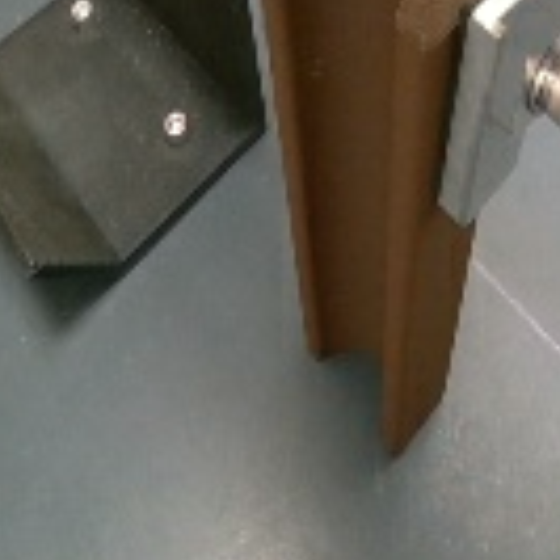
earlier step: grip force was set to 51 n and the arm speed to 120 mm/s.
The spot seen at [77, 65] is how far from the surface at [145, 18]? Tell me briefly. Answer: 3.5 cm
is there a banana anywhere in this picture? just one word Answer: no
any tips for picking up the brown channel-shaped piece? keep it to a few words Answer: grip its side walls gently
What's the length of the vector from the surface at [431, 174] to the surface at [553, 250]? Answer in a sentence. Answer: The distance is about 15.2 cm.
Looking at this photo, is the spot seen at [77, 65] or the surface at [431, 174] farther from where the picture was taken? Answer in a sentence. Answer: That would be the spot seen at [77, 65].
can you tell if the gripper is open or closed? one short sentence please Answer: i can't tell for sure, since the view doesn't clearly show both of its jaws.
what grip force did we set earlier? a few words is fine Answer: it was 51 n
